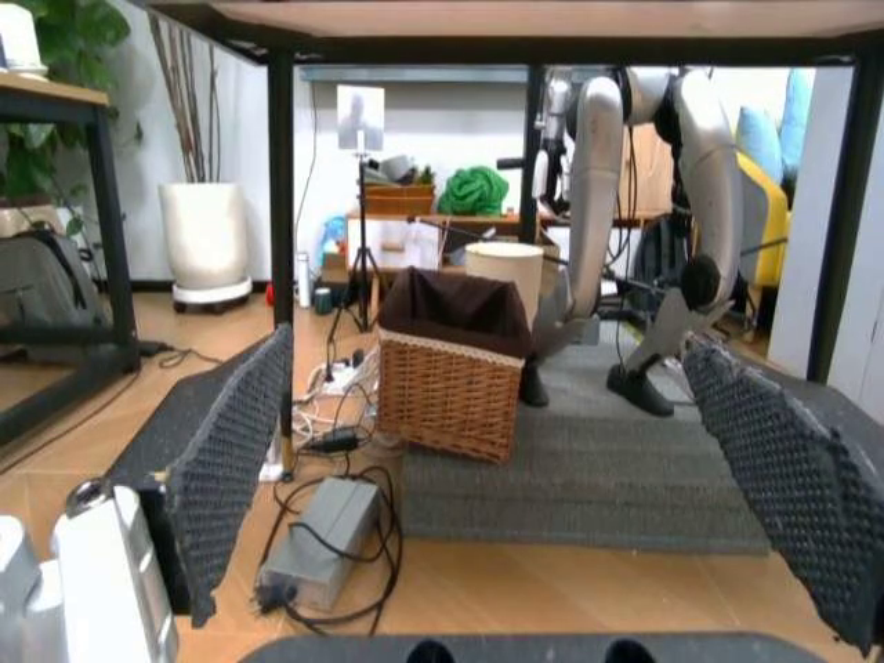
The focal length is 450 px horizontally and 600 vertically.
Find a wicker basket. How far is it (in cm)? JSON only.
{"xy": [449, 397], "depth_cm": 93.9}
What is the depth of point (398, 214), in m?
2.252
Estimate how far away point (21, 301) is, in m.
1.581
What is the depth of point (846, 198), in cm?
88.3
